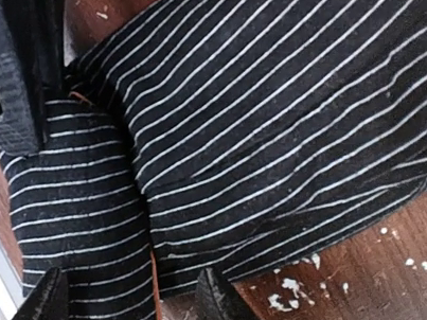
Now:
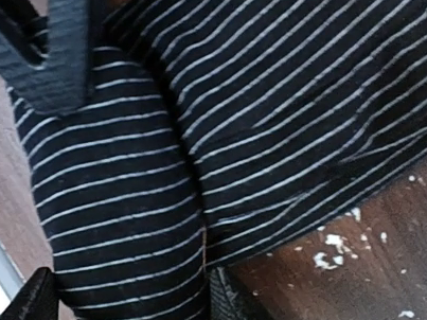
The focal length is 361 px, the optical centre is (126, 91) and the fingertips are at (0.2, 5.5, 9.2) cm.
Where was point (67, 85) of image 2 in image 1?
[22, 135]
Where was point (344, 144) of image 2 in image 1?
[279, 202]
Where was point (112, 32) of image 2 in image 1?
[85, 72]
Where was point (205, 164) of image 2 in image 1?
[152, 205]
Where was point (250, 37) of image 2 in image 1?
[198, 84]
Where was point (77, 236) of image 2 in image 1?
[37, 261]
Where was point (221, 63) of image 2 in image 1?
[170, 110]
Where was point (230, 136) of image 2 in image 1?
[171, 183]
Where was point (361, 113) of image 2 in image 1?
[298, 172]
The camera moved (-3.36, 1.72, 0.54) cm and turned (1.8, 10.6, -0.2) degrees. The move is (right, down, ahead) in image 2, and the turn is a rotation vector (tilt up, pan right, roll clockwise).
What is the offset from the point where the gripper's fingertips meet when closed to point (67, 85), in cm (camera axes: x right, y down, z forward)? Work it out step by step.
Same point in image 1: (22, 135)
Lens distortion: small
Corrected for the turn = (22, 135) rotated by (-1.8, -10.6, 0.2) degrees = (-56, 150)
Parallax in x = -56 - 67 = -123 px
Pixels from centre = -56 - 126 = -182 px
Depth = (focal length * move right - pixels from centre * move ahead) / parallax = (361 * (-3.36) - (-182) * 0.54) / (-123) = (-1212.96 - (-98.28)) / (-123) = -1114.68 / (-123) = 9.1 cm
Right of the camera = (x - centre x) * depth / focal length = (67 - 126) * 9.1 / 361 = -1.5 cm
Down from the camera = (y - centre y) * depth / focal length = (85 - 91) * 9.1 / 361 = -0.2 cm
From the fingertips = (right, down, depth) - fingertips = (-1.5, -0.2, 9.1) - (0.2, 5.5, 9.2) = (-1.7, -5.7, -0.1) cm
Between the fingers? no
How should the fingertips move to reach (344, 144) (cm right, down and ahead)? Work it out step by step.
Same point in image 1: (279, 202)
Lens distortion: too large to triangulate
Estimated depth: about 8.5 cm
Right of the camera: about 5.9 cm
Down from the camera: about 1.4 cm
From the fingertips = (right, down, depth) - fingertips = (5.9, 1.4, 8.5) - (0.2, 5.5, 9.2) = (5.7, -4.1, -0.7) cm
Between the fingers? no
